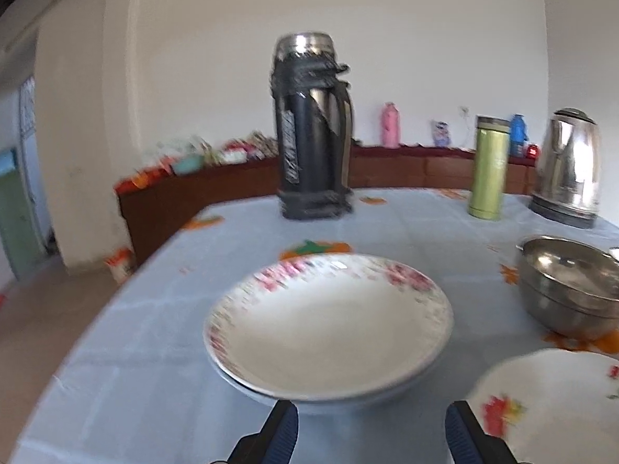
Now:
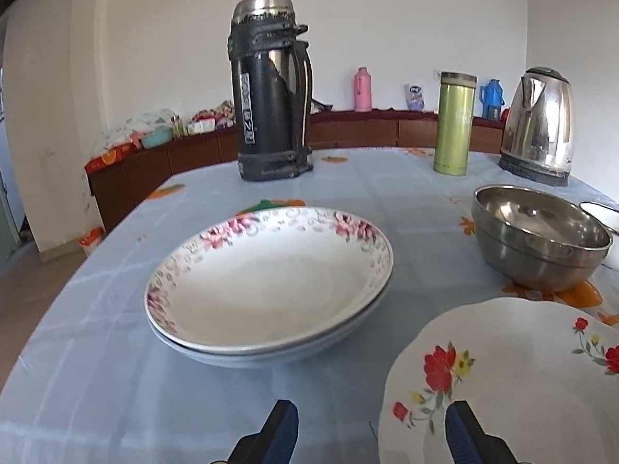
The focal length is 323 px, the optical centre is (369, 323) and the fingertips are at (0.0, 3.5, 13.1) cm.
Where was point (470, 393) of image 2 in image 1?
[521, 437]
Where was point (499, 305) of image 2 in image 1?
[544, 356]
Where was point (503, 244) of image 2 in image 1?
[544, 296]
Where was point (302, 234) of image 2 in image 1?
[357, 281]
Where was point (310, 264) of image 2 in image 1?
[367, 313]
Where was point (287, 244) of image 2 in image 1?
[343, 291]
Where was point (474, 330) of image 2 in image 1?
[524, 381]
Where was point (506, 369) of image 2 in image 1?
[551, 415]
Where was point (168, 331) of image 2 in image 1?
[233, 373]
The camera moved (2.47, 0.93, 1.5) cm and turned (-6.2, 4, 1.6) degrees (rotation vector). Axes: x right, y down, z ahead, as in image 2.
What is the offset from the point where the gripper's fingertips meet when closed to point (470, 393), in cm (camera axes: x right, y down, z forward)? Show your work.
Same point in image 1: (521, 437)
Lens distortion: too large to triangulate
Estimated depth ≈ 16.2 cm
Right of the camera ≈ 5.3 cm
Down from the camera ≈ 3.7 cm
Offset = (right, down, depth) - fingertips = (5.3, 3.7, 16.2) - (0.0, 3.5, 13.1) = (5.3, 0.2, 3.1) cm
Between the fingers? no
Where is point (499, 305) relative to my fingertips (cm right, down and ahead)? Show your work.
Same point in image 1: (544, 356)
Lens distortion: too large to triangulate
Estimated depth ≈ 18.4 cm
Right of the camera ≈ 7.8 cm
Down from the camera ≈ -1.1 cm
Offset = (right, down, depth) - fingertips = (7.8, -1.1, 18.4) - (0.0, 3.5, 13.1) = (7.8, -4.6, 5.3) cm
Between the fingers? no
